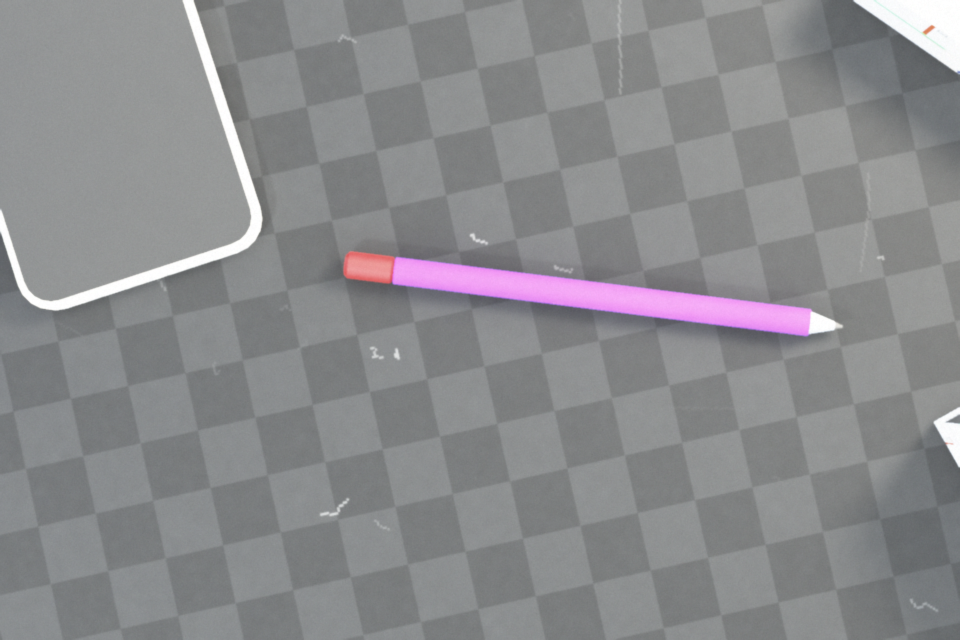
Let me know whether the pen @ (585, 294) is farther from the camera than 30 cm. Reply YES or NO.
YES
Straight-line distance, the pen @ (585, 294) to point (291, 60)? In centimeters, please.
11.1 cm
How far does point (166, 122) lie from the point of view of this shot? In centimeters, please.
56.4 cm
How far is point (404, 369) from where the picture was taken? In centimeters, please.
57.0 cm
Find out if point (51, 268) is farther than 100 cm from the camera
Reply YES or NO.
NO
